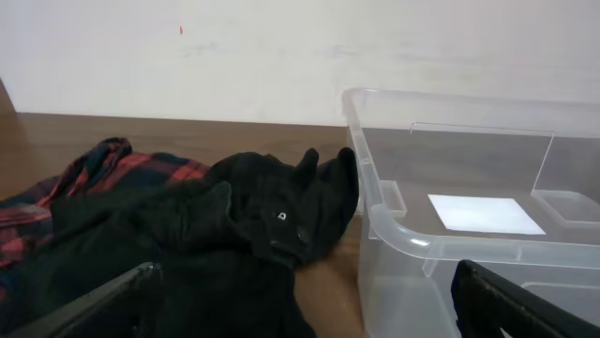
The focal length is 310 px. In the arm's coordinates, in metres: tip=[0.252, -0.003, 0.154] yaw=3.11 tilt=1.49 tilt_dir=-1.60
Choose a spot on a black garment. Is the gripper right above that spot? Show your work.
Black garment: pixel (253, 211)
Where the gripper would land: below the picture
Gap right in the picture ≈ -0.038 m
Gap up in the picture ≈ 0.163 m
Picture right, in the arm's axes = (cos(yaw), sin(yaw)) = (cos(3.11), sin(3.11)) = (-1.000, 0.032)
Picture up, in the arm's axes = (-sin(yaw), cos(yaw)) = (-0.032, -1.000)
Move = gap right * picture right + gap up * picture up = -0.038 * (-1.000, 0.032) + 0.163 * (-0.032, -1.000) = (0.033, -0.164) m
Goal = tip + move = (0.252, -0.003) + (0.033, -0.164) = (0.285, -0.167) m
Distance to move = sqrt(0.033^2 + (-0.164)^2) = 0.167 m
Lined up (within 0.02 m)? 0.167 >= 0.02, so no
